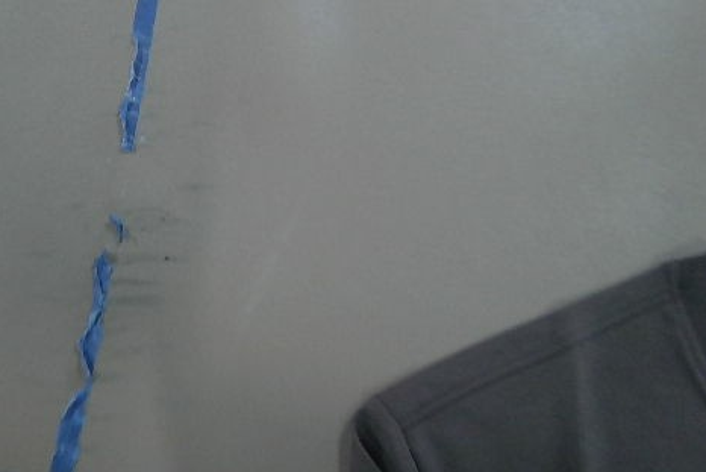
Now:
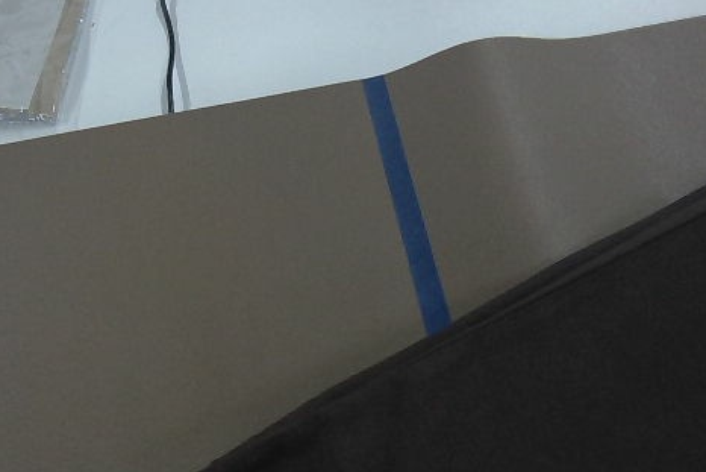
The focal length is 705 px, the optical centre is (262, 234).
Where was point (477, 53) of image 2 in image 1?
out of view
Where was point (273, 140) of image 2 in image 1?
out of view
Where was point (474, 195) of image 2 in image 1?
out of view
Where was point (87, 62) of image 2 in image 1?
out of view
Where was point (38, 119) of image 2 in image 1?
out of view
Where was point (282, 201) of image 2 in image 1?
out of view
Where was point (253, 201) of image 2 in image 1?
out of view
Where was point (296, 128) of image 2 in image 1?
out of view
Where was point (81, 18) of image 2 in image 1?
out of view
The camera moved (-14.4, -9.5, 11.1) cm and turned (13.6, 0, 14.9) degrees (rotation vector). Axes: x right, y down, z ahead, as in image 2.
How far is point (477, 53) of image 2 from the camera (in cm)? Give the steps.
In image 1: out of view, so can't triangulate
Depth by eye ≈ 32.3 cm
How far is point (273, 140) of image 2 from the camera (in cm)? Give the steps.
In image 1: out of view, so can't triangulate
Depth by eye ≈ 31.9 cm
